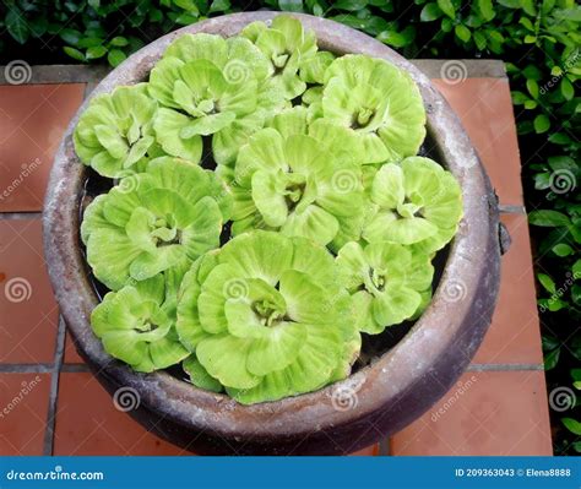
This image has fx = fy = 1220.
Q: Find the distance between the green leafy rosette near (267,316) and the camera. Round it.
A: 116 cm.
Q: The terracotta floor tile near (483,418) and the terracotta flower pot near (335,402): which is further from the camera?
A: The terracotta floor tile.
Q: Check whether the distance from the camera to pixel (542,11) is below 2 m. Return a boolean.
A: True
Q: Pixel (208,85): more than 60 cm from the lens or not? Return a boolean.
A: True
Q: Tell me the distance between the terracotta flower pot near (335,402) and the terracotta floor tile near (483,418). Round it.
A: 43 cm.
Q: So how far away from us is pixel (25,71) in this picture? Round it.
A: 175 cm.
